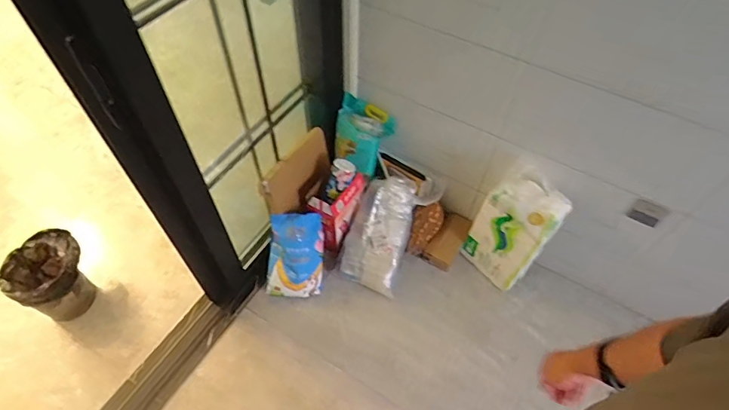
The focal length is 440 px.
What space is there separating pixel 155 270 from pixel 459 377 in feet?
4.28

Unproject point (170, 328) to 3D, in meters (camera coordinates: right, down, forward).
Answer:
(-0.755, 0.482, 1.710)

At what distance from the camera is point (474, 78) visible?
4.783 ft

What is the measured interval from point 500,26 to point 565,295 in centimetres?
113.7

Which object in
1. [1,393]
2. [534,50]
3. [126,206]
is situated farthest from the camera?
[126,206]

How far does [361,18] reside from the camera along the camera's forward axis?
5.204 ft

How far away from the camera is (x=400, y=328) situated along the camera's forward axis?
1.72 metres

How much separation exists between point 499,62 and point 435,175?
616 millimetres

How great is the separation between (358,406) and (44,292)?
1.15 m

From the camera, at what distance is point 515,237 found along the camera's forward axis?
1.66 meters

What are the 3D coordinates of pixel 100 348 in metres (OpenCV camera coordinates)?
(-1.008, 0.549, 1.682)

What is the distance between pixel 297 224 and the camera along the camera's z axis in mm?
1733

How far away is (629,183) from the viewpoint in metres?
1.38

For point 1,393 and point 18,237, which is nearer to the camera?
point 1,393

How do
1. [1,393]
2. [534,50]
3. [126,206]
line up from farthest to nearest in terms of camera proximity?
[126,206] > [1,393] > [534,50]

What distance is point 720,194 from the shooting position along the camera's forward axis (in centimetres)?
128.1

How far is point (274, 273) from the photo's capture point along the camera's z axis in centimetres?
174.4

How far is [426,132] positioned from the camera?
1739 mm

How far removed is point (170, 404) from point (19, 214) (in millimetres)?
1303

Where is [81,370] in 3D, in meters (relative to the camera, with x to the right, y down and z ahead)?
(-1.046, 0.613, 1.629)

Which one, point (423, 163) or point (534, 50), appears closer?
point (534, 50)

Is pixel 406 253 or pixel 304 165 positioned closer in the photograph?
pixel 304 165

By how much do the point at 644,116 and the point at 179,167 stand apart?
4.239 feet
